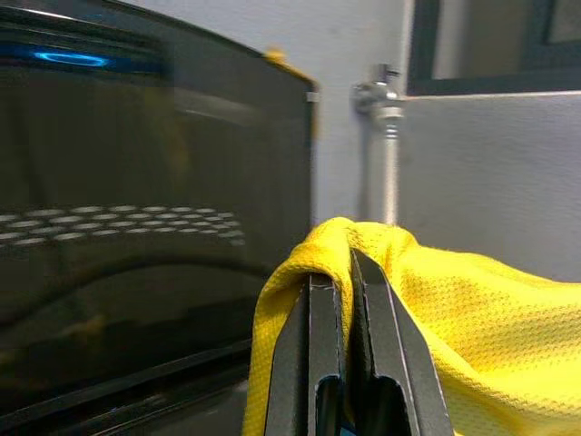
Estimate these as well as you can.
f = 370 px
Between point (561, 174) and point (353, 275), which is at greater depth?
point (561, 174)
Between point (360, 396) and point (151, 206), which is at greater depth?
point (151, 206)
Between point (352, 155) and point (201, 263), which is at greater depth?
point (352, 155)
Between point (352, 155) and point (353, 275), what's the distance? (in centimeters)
57.2
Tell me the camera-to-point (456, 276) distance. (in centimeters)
10.9
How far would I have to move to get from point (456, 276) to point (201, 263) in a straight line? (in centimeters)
24.6
